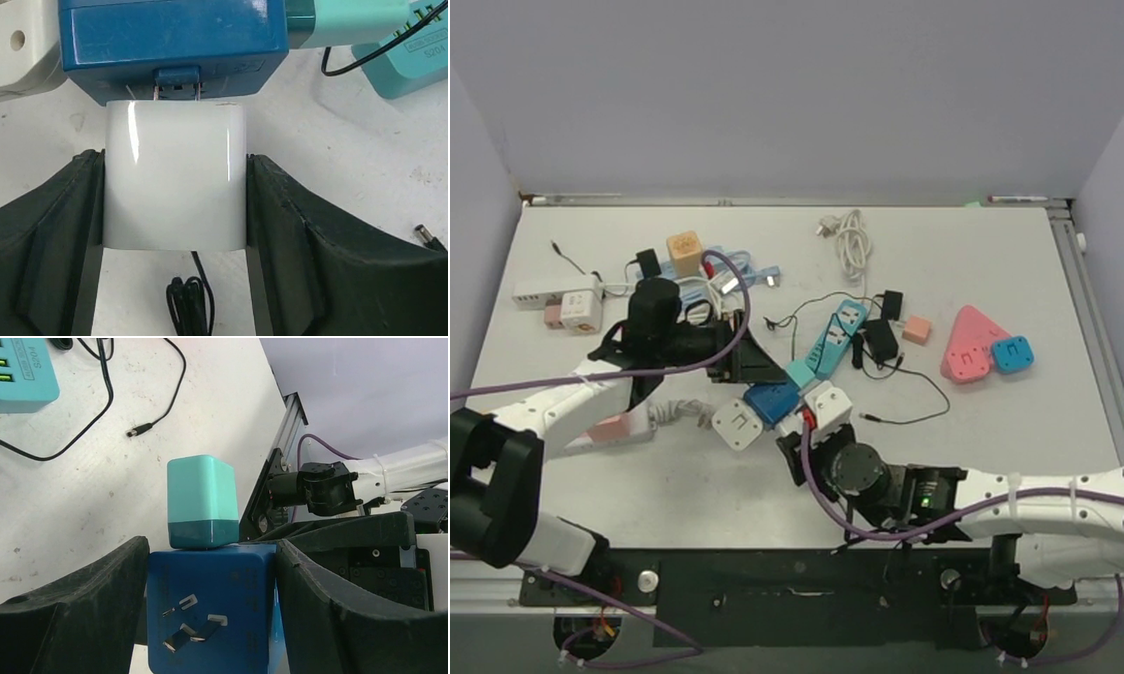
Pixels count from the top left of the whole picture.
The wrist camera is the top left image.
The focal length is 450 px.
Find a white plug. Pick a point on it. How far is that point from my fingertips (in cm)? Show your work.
Where the fingertips would meet: pixel (174, 162), depth ≈ 14.9 cm
White plug: pixel (174, 175), depth ≈ 12.1 cm
Forward = object depth - fingertip depth = 12.1 - 14.9 = -2.8 cm
Right of the fingertips ≈ 0.1 cm
Down from the fingertips ≈ 0.0 cm
Distance = sqrt(forward^2 + right^2 + down^2) = sqrt((-2.8)^2 + 0.1^2 + 0.0^2) = 2.8 cm
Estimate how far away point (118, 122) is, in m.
0.123
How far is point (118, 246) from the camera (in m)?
0.120
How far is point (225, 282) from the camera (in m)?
0.254
